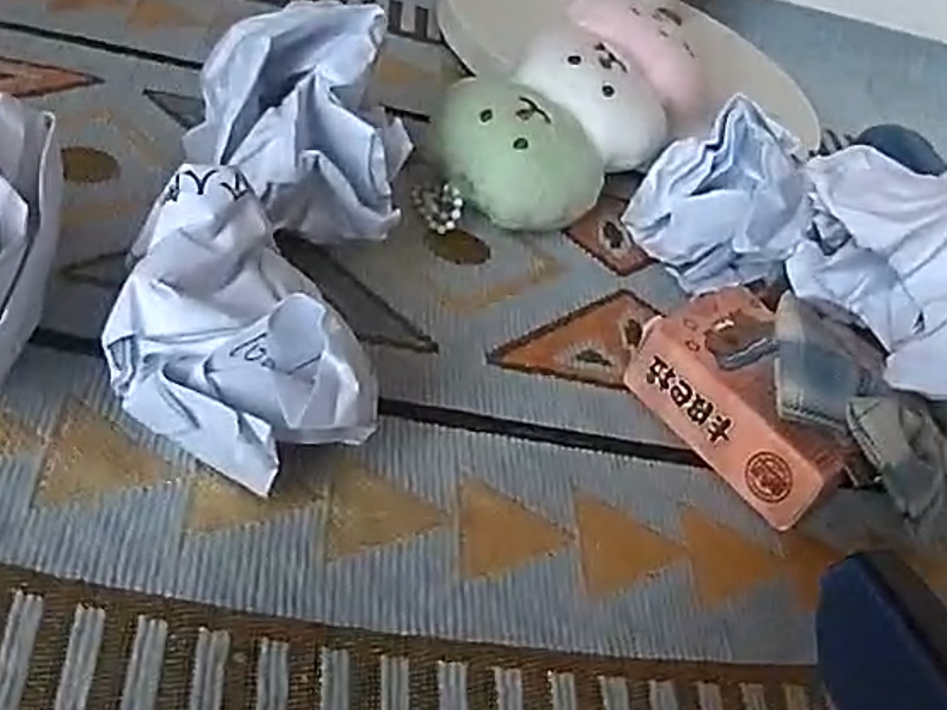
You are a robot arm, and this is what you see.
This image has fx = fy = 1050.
Would a finger opening of 3in be too small for the green round plush toy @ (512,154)? (Y/N)

N

Pretend the robot grabs the green round plush toy and brings it to the orange box @ (720,408). Does the gripper carry it left or right in the frame?

right

In the image, should the orange box @ (720,408) move up or down to reach the green round plush toy?

up

